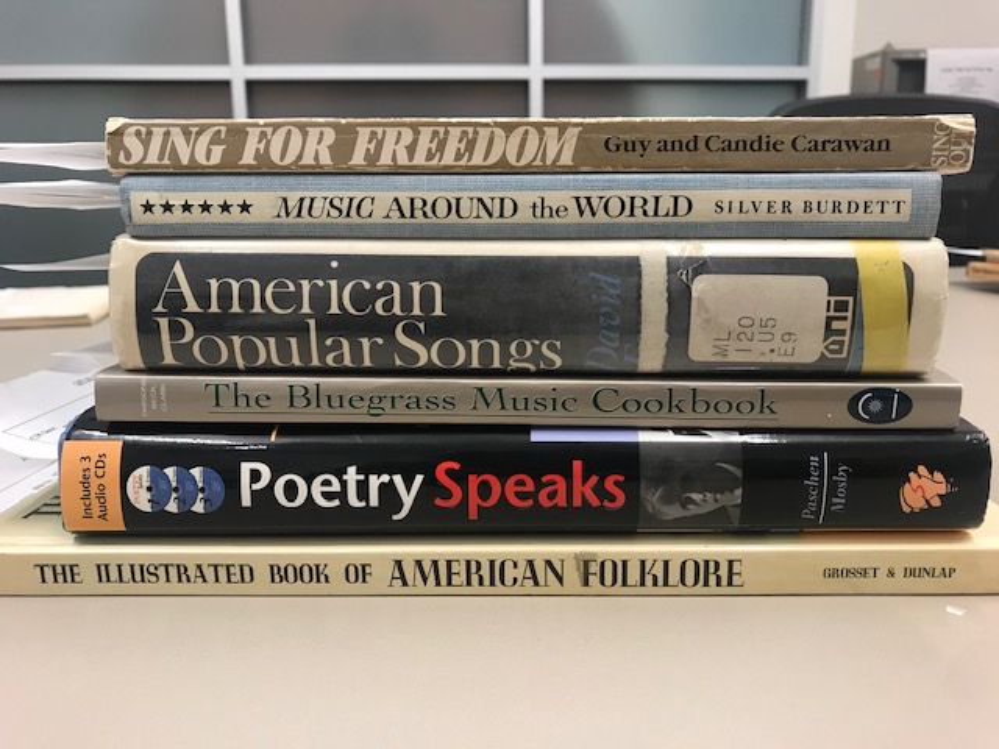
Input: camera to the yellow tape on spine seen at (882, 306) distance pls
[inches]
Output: 13.6
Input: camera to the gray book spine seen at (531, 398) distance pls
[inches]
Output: 14.0
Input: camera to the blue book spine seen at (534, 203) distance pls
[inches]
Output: 13.9
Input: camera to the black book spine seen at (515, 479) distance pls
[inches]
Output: 14.1
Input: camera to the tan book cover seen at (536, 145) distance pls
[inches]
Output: 13.8
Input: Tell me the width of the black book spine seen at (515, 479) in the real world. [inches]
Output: 1.1
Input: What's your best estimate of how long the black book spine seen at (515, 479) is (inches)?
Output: 10.4
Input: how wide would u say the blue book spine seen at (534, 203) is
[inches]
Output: 0.6
